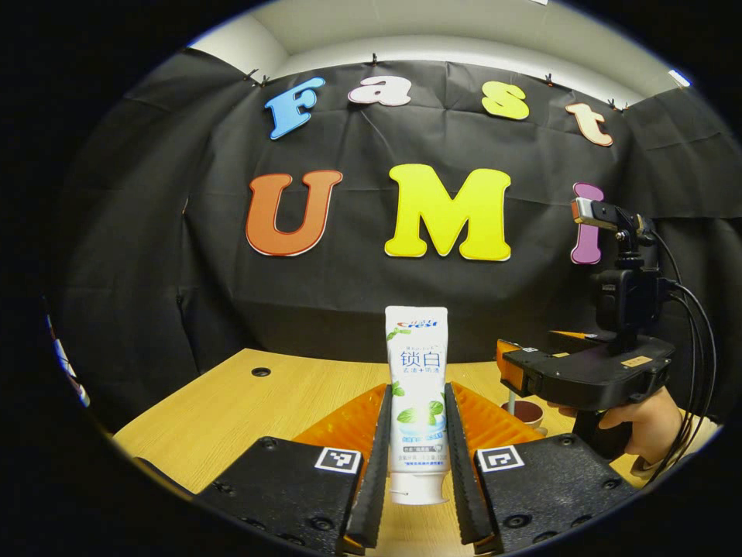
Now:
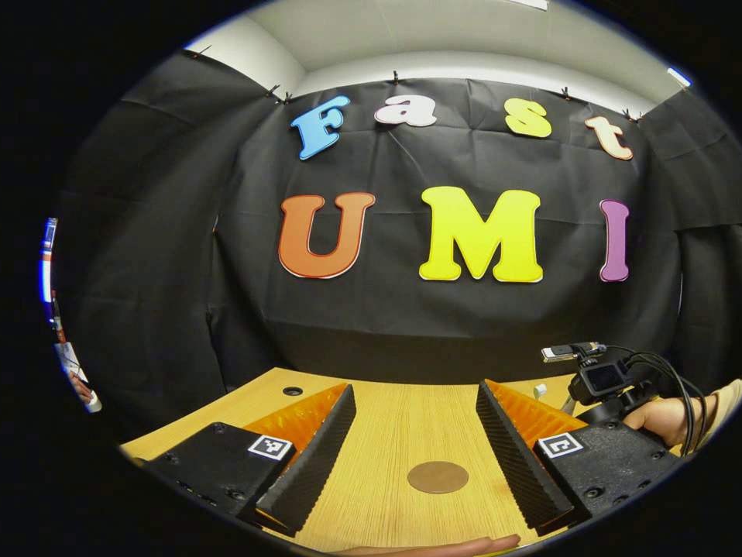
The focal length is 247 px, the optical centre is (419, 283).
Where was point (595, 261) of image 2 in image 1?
[565, 242]
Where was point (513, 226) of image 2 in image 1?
[481, 204]
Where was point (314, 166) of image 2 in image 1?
[284, 145]
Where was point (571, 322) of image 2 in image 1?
[539, 303]
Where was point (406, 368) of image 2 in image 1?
[372, 346]
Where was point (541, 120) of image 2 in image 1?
[519, 103]
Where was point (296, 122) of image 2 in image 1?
[269, 104]
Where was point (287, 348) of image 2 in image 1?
[256, 328]
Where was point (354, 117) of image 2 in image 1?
[328, 97]
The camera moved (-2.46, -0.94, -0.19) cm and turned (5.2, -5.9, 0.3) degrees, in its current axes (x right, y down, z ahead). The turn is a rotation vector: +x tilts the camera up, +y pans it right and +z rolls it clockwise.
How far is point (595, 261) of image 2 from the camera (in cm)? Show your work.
Same point in image 1: (565, 242)
Lens distortion: too large to triangulate
Estimated depth ≈ 61.5 cm
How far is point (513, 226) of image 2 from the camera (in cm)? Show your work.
Same point in image 1: (481, 204)
Lens distortion: too large to triangulate
Estimated depth ≈ 63.3 cm
